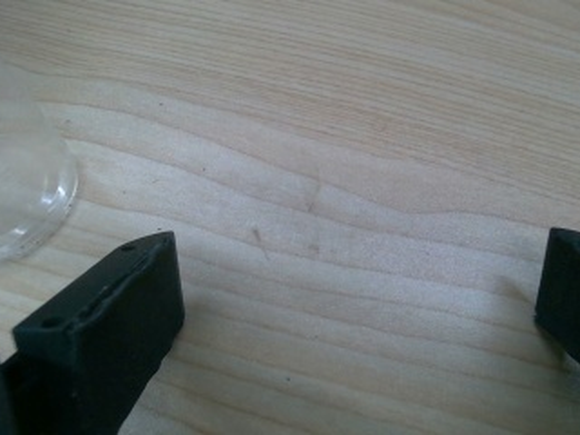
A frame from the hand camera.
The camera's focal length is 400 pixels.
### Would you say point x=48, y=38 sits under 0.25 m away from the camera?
Yep.

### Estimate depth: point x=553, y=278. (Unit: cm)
7.6 cm from the camera.

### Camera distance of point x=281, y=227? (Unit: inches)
Approximately 4.4 in.

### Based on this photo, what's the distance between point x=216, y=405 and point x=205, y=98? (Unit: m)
Roughly 0.094 m in a straight line.

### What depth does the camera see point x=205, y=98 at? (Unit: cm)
The camera is 13.5 cm from point x=205, y=98.

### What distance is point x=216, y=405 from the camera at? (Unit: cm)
I'd say 9.2 cm.

